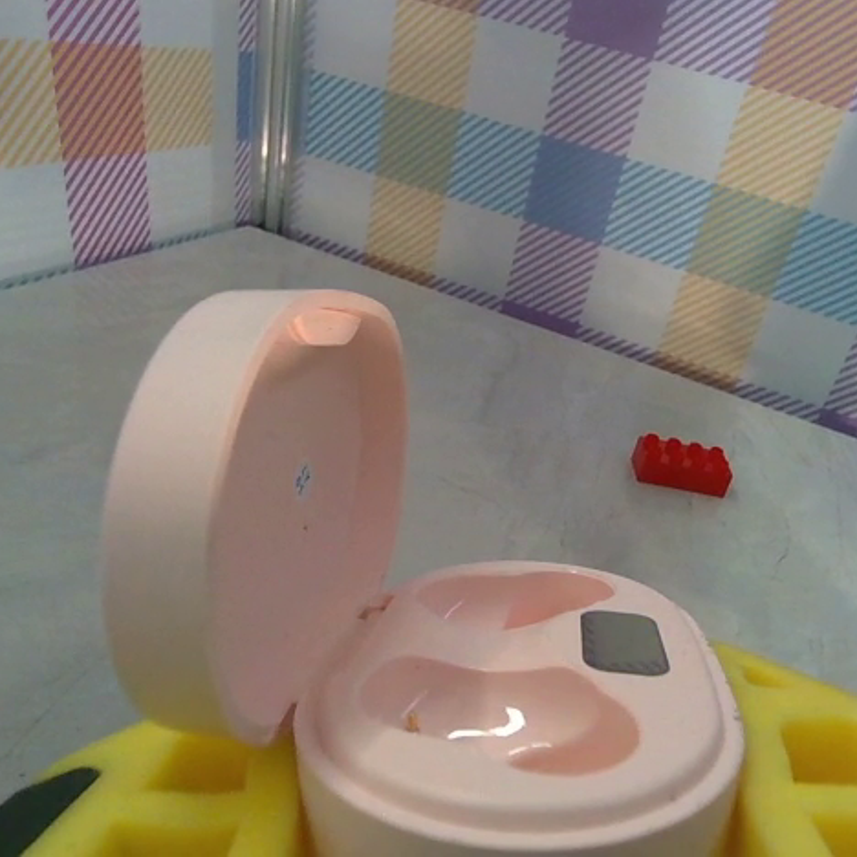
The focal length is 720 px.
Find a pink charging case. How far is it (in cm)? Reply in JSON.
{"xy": [491, 768], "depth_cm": 5.4}
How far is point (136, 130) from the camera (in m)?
0.63
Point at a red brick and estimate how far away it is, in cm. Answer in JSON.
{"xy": [682, 462], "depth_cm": 49.5}
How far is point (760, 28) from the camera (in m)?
0.62
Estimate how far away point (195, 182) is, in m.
0.72
